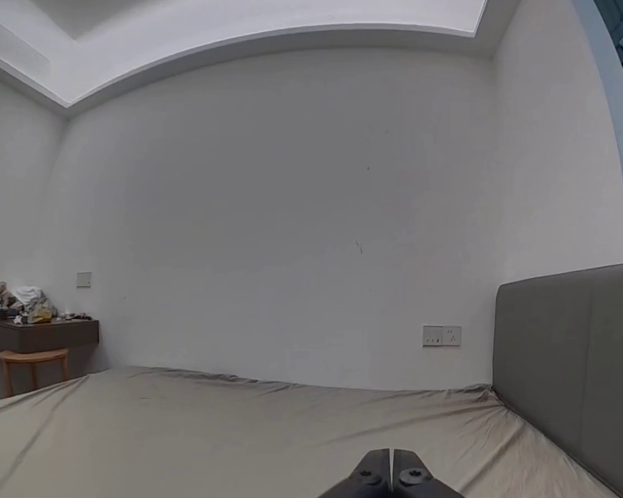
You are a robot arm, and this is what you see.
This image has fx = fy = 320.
What's the camera's distance to pixel (533, 309)?
Pixel (533, 309) is at a depth of 83.0 centimetres.
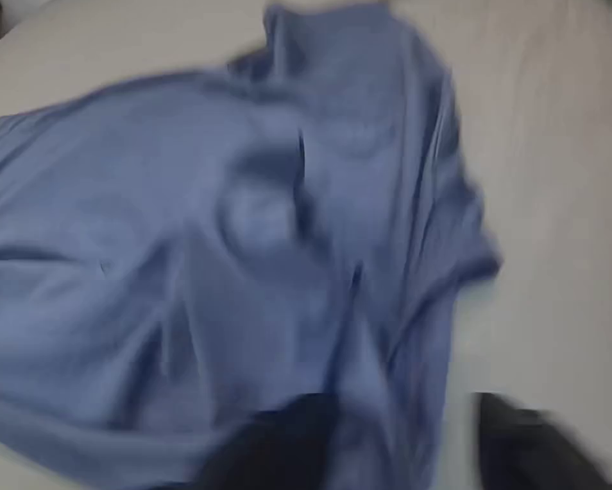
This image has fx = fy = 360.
What's the camera's distance to pixel (610, 444)?
Pixel (610, 444) is at a depth of 12.2 centimetres.
